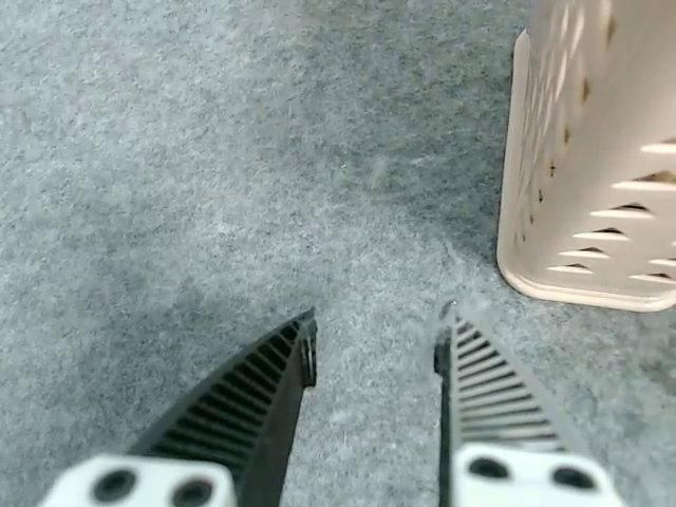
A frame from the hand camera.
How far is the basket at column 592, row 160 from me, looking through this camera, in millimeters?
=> 109 mm or so.
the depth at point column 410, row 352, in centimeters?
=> That's 19.3 cm.
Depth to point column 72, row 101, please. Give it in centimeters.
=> Looks like 27.8 cm.
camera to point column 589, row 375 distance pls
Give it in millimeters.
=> 179 mm from the camera.
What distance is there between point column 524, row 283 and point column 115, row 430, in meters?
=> roughly 0.180 m
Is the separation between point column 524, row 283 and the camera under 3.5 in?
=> No
